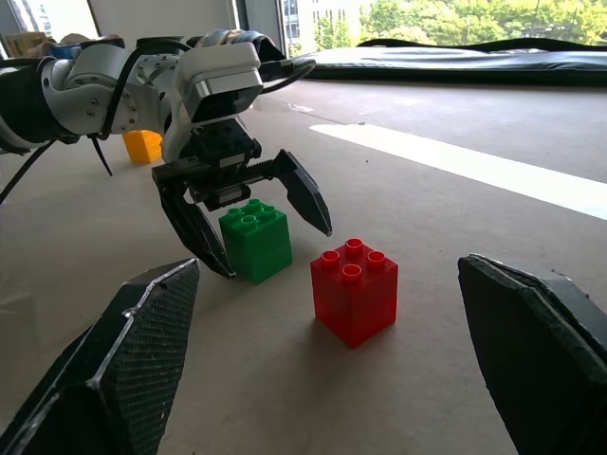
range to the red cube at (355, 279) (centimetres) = 16.6
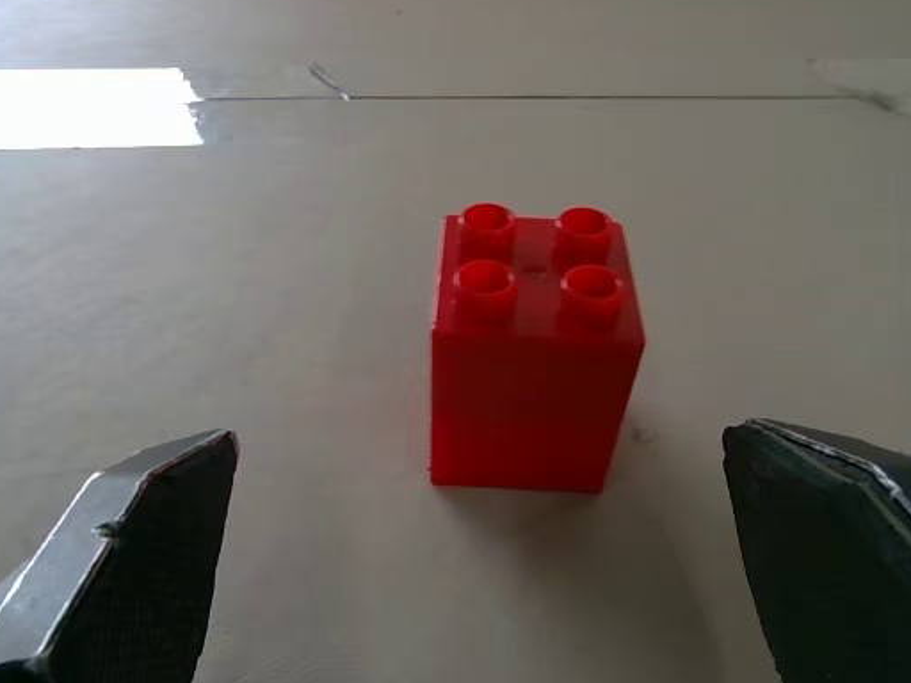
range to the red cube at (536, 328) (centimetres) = 10.1
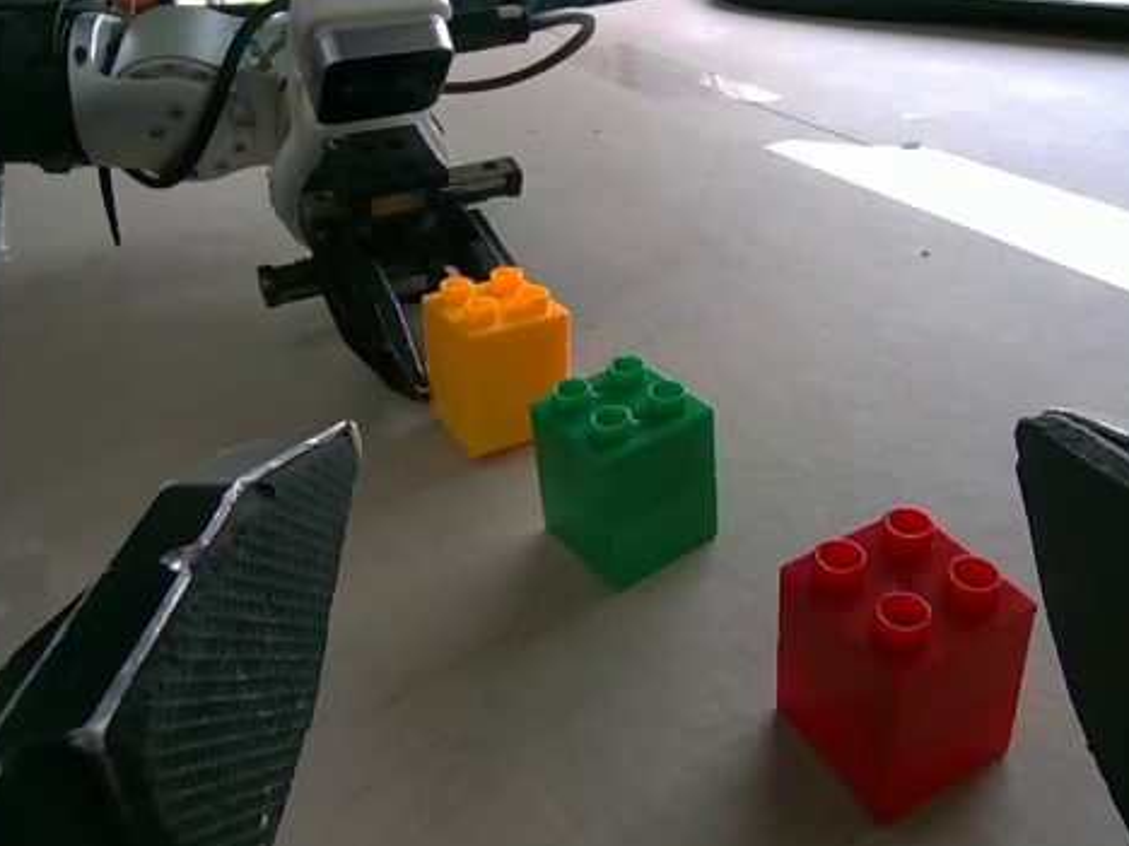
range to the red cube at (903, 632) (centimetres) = 14.8
